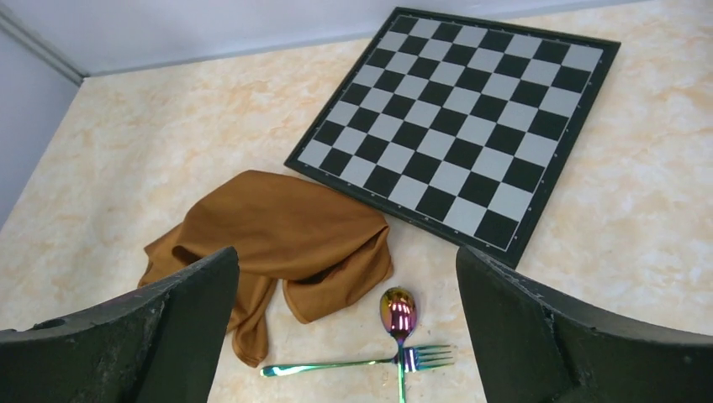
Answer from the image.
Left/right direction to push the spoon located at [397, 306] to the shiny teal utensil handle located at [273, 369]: left.
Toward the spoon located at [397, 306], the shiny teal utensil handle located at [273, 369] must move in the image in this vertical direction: up.
